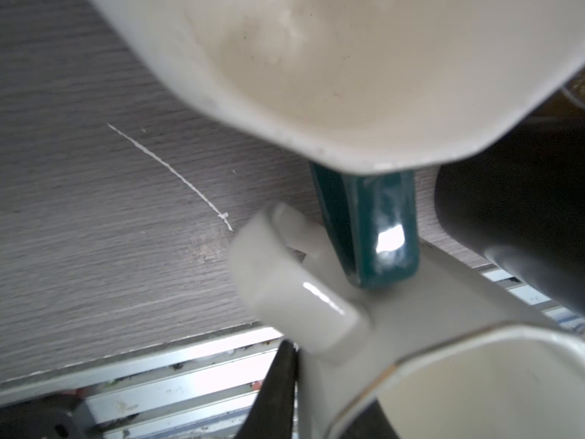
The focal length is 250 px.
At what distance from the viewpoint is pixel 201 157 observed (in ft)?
0.47

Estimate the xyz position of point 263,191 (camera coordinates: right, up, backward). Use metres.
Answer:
(-0.016, 0.016, -0.150)

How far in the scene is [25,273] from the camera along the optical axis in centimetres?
15.4

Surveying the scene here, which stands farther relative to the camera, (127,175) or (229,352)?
(229,352)

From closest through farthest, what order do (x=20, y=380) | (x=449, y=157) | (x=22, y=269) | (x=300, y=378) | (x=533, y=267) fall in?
(x=449, y=157) < (x=300, y=378) < (x=533, y=267) < (x=22, y=269) < (x=20, y=380)

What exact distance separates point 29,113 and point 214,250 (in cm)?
10.6

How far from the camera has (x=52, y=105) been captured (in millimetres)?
130

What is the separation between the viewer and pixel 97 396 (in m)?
0.18

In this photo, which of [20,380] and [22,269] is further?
[20,380]

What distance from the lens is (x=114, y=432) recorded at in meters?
0.19

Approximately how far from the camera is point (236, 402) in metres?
0.19

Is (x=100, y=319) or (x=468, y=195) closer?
(x=468, y=195)

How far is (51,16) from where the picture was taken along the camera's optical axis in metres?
0.12

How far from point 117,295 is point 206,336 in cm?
5.8

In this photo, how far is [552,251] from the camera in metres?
0.09

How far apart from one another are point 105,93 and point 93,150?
2.8 cm

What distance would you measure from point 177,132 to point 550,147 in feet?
0.57

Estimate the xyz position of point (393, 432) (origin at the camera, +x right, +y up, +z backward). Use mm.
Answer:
(23, -44, -55)

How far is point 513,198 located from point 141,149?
0.18 metres

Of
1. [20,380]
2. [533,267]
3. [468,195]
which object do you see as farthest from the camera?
[20,380]

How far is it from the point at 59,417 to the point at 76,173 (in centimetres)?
14.1

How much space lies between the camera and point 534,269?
10.2cm

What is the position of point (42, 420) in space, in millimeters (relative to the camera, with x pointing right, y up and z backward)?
(-150, -113, -170)
